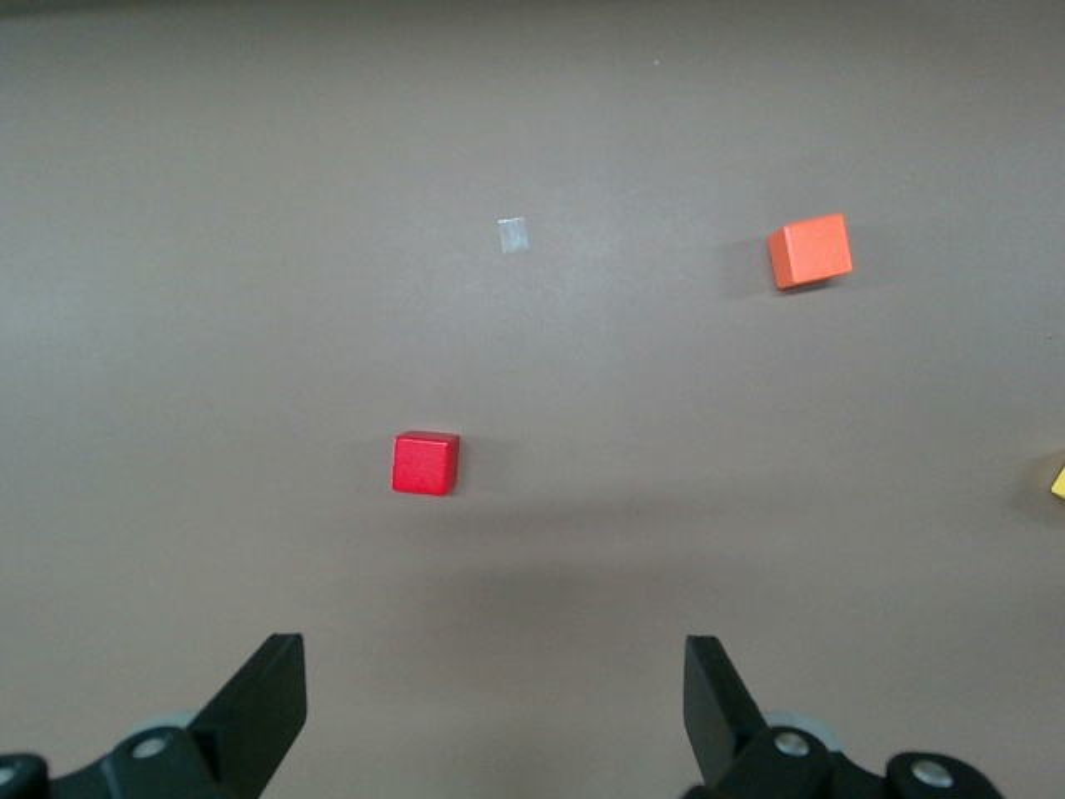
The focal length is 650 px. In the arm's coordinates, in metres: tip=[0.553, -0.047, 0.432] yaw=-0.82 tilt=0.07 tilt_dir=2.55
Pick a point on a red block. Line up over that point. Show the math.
Red block: pixel (425, 463)
Going straight down, the gripper lands at: (558, 424)
Gap right in the image: about -0.114 m
Gap up in the image: about -0.024 m
Image right, in the arm's axes = (cos(yaw), sin(yaw)) = (cos(-0.82), sin(-0.82)) = (0.682, -0.731)
Image up, in the arm's axes = (-sin(yaw), cos(yaw)) = (0.731, 0.682)
Move = gap right * image right + gap up * image up = -0.114 * (0.682, -0.731) + (-0.024) * (0.731, 0.682) = (-0.095, 0.067) m
Target = tip + move = (0.553, -0.047) + (-0.095, 0.067) = (0.458, 0.020) m
Distance to move = sqrt((-0.095)^2 + 0.067^2) = 0.116 m
Already lined up (within 0.02 m)? 0.116 >= 0.02, so no
